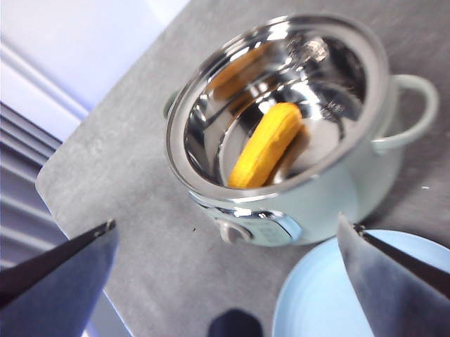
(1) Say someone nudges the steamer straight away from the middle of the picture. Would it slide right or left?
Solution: right
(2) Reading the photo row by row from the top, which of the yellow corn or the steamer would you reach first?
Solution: the yellow corn
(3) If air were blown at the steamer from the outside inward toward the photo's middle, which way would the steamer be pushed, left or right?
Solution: left
